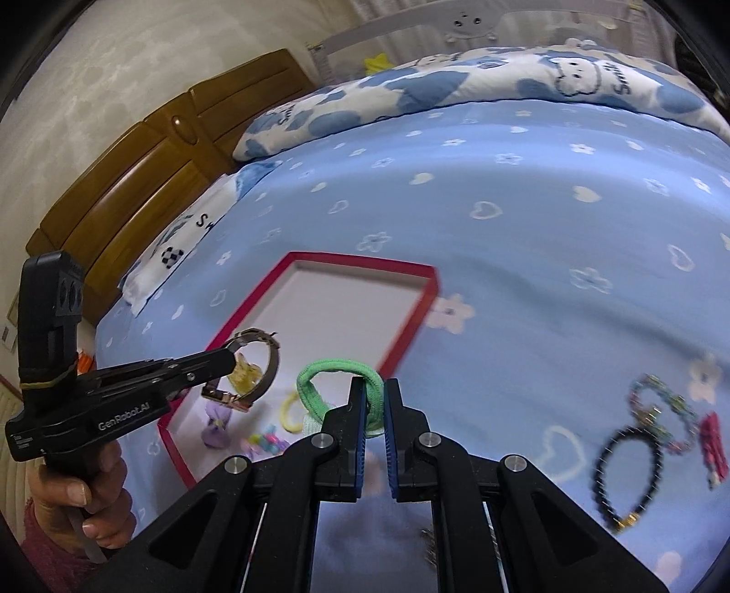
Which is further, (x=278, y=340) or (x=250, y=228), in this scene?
(x=250, y=228)

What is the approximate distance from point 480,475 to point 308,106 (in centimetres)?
128.5

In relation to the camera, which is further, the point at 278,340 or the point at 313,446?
the point at 278,340

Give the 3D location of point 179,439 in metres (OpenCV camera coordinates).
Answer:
(-0.227, 0.151, 0.252)

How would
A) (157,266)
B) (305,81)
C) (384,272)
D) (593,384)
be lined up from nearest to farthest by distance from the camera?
(593,384), (384,272), (157,266), (305,81)

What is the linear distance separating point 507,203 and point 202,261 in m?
0.662

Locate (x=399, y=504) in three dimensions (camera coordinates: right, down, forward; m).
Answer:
(0.020, 0.127, 0.153)

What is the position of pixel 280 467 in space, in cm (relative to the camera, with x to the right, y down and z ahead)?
(-2.5, 4.4, 6.7)

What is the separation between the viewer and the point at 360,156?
22.96 inches

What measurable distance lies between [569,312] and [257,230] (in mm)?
576

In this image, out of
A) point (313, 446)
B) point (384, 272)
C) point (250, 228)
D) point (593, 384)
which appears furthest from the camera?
point (250, 228)

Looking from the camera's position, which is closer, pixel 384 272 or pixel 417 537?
pixel 417 537

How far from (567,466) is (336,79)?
6.500ft

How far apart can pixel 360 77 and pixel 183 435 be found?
1.864 m

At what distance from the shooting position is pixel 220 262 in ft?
1.772

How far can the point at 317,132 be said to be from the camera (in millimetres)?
875

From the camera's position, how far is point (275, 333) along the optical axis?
30.9 cm

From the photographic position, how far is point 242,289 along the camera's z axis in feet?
1.371

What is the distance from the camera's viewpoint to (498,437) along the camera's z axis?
159mm

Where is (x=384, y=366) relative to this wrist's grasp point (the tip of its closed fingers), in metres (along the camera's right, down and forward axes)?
(0.010, 0.004, 0.077)

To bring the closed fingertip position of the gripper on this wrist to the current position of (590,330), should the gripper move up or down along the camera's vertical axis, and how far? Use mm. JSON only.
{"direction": "up", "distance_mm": 22}

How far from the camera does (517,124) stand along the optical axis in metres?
0.438

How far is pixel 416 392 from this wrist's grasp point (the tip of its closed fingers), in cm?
8.8

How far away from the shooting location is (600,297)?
0.591 ft

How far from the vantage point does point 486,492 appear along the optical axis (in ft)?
0.205

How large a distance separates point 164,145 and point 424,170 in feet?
3.919

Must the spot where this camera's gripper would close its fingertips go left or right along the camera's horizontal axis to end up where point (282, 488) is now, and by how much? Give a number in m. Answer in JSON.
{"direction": "left", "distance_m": 0.024}
